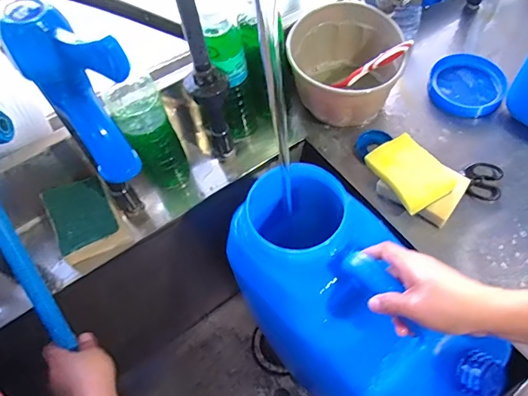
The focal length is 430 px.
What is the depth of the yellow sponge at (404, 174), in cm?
57.0
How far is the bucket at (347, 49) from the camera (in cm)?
65.1
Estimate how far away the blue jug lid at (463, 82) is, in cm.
69.2
